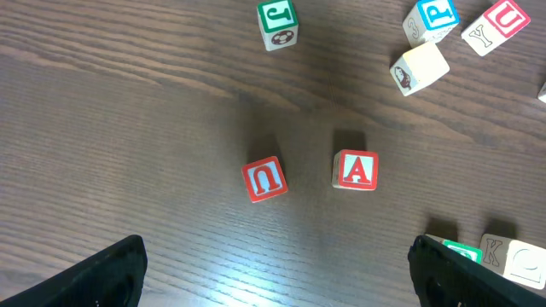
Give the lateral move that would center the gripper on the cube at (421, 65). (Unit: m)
Right by 0.122m
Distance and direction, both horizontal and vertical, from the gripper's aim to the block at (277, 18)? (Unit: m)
Right by 0.003m / up by 0.072m
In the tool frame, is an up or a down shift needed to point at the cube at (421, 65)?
Up
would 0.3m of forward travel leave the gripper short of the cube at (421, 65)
No
